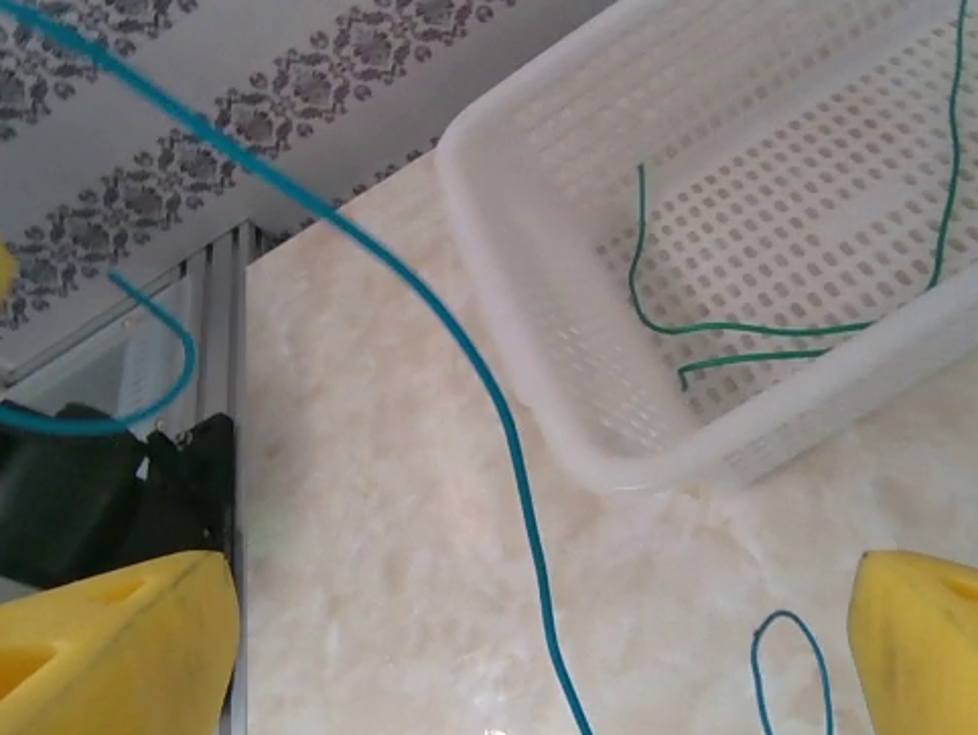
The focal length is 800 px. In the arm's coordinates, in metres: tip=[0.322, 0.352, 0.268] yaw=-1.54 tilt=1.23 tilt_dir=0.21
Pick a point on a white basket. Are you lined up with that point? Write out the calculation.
White basket: at (776, 70)
Spot straight below the gripper: below the picture
Offset right in the picture ≈ 0.050 m
Offset up in the picture ≈ 0.367 m
Picture right, in the arm's axes = (cos(yaw), sin(yaw)) = (cos(-1.54), sin(-1.54)) = (0.031, -1.000)
Picture up, in the arm's axes = (-sin(yaw), cos(yaw)) = (1.000, 0.031)
Move = offset right × picture right + offset up × picture up = 0.050 × (0.031, -1.000) + 0.367 × (1.000, 0.031) = (0.369, -0.039) m
Target = tip + move = (0.322, 0.352) + (0.369, -0.039) = (0.691, 0.313) m
Distance to move = √(0.369² + (-0.039)²) = 0.371 m
Lined up (within 0.02 m)? 0.371 ≥ 0.02, so no
